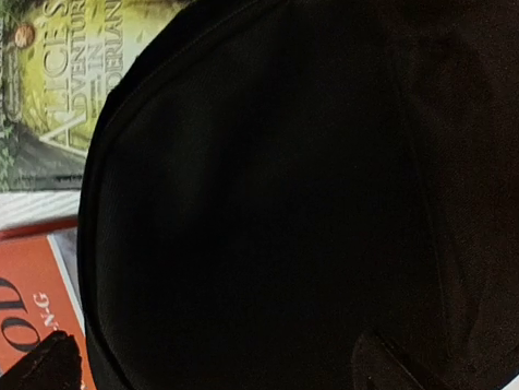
Q1. fingertips to the green book at (53, 63), full move in tool frame pls
Measure in cm.
A1. Move 11.2 cm left, 4.5 cm up and 17.1 cm forward.

